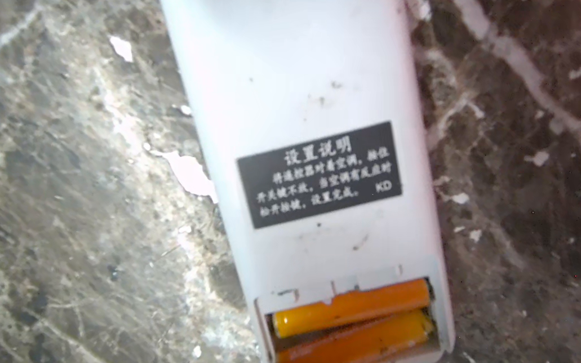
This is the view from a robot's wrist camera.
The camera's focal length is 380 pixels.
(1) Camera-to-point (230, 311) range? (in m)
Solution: 0.120
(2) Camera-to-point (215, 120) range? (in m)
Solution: 0.087
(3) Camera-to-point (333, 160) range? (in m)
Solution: 0.089
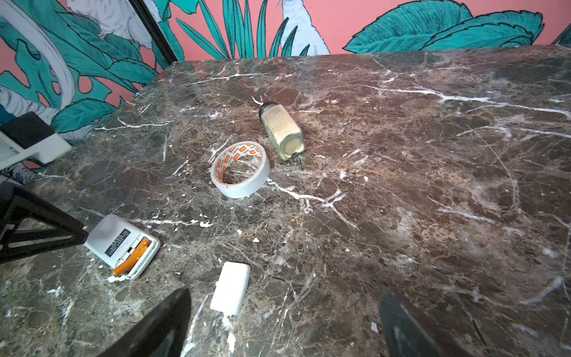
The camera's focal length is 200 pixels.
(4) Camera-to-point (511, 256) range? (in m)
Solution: 0.184
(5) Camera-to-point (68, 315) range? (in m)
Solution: 0.262
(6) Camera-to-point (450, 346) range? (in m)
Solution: 0.060
